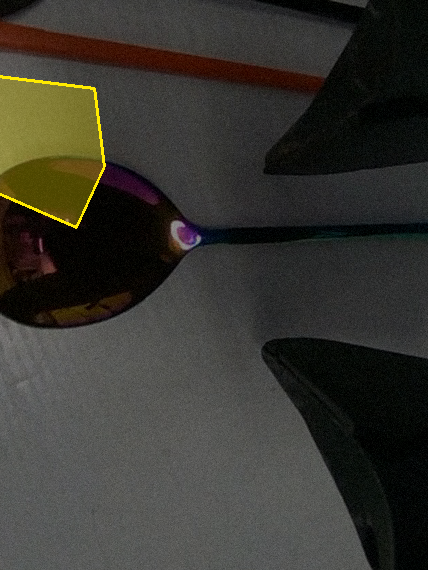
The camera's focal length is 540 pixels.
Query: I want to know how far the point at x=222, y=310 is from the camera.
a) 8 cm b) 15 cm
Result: b
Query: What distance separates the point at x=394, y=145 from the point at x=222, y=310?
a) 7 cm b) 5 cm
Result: a
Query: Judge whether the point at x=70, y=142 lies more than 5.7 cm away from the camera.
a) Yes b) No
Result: a
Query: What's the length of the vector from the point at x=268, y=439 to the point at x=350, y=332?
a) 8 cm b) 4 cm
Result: b
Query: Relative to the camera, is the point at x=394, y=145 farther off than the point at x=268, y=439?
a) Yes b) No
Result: b
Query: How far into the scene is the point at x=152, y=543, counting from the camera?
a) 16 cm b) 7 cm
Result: a
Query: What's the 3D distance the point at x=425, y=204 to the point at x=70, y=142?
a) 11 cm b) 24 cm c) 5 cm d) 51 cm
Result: a
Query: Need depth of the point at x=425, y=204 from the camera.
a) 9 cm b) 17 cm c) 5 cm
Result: b
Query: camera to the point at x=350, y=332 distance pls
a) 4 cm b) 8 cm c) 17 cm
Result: c
